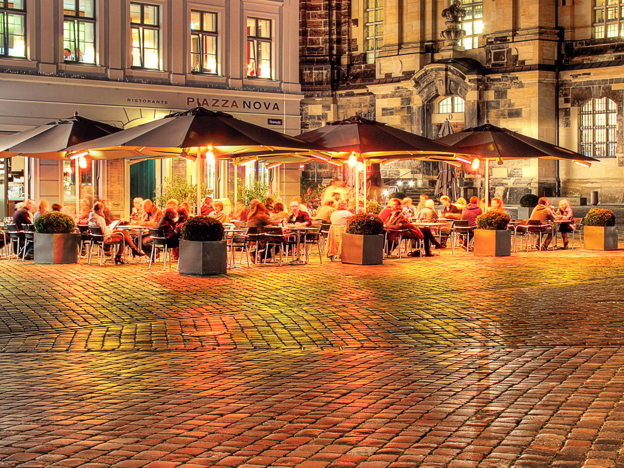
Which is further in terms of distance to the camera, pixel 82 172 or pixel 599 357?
pixel 82 172

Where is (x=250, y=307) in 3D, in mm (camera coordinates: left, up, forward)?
(754, -914, 11764)

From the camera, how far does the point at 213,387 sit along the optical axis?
7429 millimetres

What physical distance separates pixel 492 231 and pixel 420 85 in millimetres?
25204

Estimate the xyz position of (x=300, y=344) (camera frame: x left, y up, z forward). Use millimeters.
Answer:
(113, -1083, 9231)

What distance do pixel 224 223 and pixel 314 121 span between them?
30163 mm

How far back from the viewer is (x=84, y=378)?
7.86 metres

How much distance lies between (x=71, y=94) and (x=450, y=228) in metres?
12.2

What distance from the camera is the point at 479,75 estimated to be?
41.4m

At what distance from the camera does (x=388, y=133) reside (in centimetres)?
2000

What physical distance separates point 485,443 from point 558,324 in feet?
15.4

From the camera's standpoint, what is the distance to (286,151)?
19.7m

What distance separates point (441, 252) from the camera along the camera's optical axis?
67.3 ft

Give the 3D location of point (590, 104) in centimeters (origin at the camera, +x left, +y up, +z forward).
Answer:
(-1227, 570, 4015)

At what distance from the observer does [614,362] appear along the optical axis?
26.5ft

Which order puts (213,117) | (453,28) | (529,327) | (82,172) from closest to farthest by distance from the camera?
(529,327) → (213,117) → (82,172) → (453,28)

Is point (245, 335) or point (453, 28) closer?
point (245, 335)

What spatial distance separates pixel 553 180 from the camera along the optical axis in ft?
130

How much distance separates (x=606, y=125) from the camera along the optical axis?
39778mm

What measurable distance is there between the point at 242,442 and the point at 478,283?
8.97m

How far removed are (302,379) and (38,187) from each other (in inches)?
781

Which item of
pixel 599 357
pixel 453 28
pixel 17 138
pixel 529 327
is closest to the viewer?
pixel 599 357

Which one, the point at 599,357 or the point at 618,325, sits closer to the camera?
the point at 599,357
